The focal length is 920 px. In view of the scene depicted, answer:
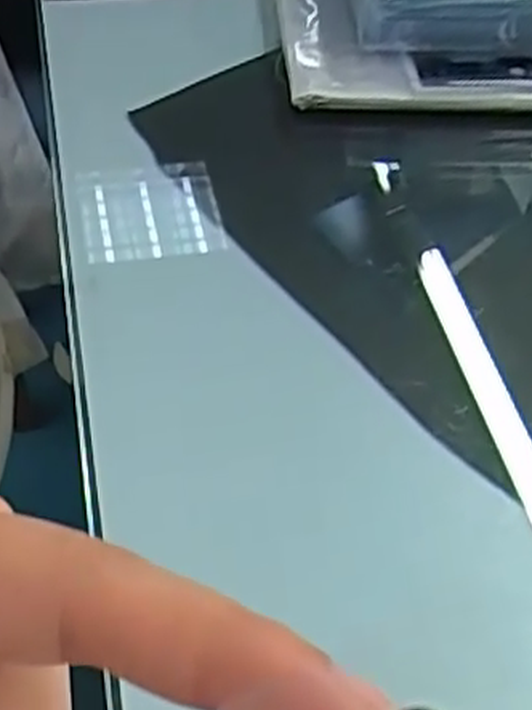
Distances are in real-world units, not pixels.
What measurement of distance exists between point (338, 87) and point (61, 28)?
19.4 centimetres

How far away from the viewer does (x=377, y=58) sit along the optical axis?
459mm

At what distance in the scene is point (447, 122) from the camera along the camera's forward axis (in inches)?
18.18

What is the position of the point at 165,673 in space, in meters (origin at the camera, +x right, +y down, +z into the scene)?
(-0.013, 0.041, 0.113)

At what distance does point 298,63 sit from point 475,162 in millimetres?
110

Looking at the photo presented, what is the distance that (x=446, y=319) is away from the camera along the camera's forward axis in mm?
1565

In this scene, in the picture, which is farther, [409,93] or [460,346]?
[460,346]

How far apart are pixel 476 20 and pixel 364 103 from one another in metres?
0.064

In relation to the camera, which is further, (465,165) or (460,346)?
(460,346)

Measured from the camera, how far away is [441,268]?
1.588 meters

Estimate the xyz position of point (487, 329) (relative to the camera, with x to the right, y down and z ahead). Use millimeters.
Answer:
(435, -47, 1840)

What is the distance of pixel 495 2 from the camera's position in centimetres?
44.6

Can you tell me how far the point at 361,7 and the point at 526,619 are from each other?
0.297 metres

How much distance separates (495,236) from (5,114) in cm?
111.0

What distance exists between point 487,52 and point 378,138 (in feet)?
0.212

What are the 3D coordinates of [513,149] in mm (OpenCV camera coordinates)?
(126, -103, 487)

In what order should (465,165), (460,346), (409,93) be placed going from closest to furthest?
(409,93), (465,165), (460,346)

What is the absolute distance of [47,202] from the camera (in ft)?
2.765

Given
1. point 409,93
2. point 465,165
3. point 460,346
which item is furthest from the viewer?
point 460,346

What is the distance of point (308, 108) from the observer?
1.476 ft

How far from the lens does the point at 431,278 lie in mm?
1578

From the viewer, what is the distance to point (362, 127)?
464 millimetres
